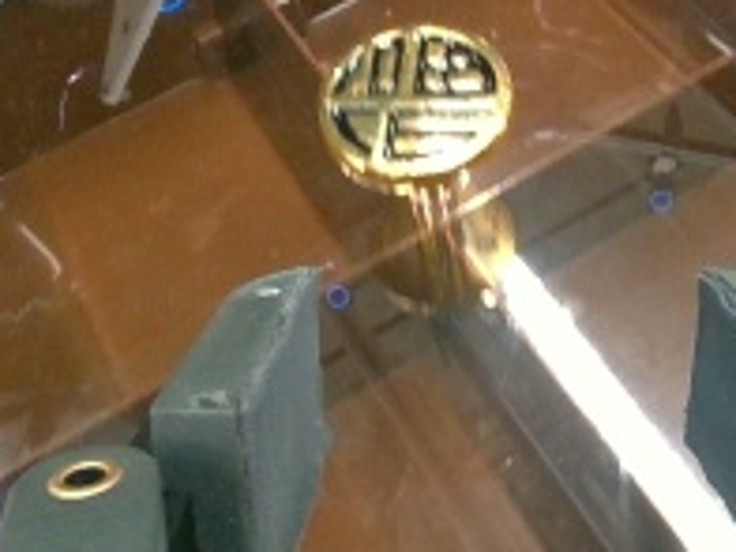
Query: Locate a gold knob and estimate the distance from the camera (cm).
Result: (418, 107), 13.4 cm
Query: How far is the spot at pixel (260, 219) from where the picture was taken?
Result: 23.8 cm
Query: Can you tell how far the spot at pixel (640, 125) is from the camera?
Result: 19.2 cm
